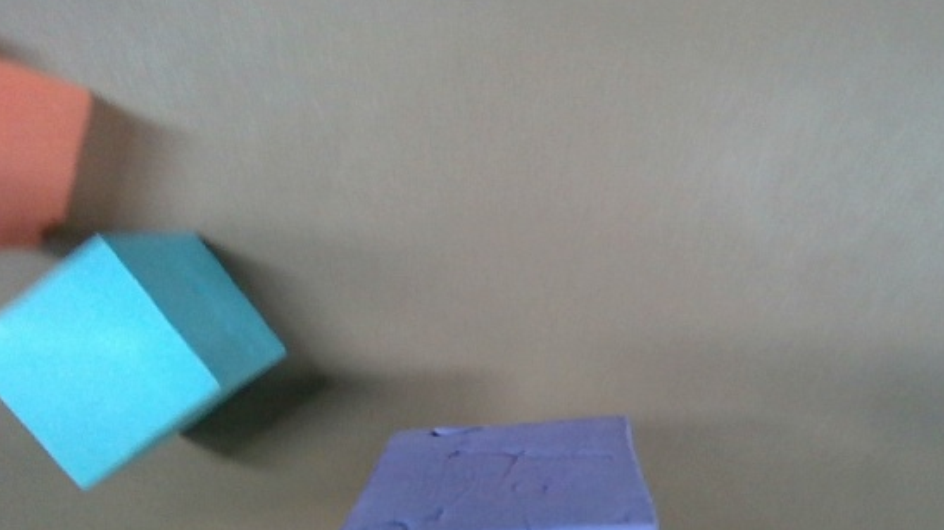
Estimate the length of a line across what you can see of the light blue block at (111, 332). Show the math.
Physical size: about 6.2 cm
Endpoints: (61, 265), (182, 427)
Size in pixels = sqrt((182 - 61)^2 + (427 - 265)^2) = 202 px
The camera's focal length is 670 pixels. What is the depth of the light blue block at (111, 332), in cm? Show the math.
Depth = focal length * physical size / size in pixels = 670 * 6.2 / 202 = 20.6 cm
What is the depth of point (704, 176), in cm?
26.1
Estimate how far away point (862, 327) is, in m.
0.27
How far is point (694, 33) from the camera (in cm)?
25.2
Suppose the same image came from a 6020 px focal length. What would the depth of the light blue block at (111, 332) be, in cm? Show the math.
Depth = focal length * physical size / size in pixels = 6020 * 6.2 / 202 = 184.8 cm
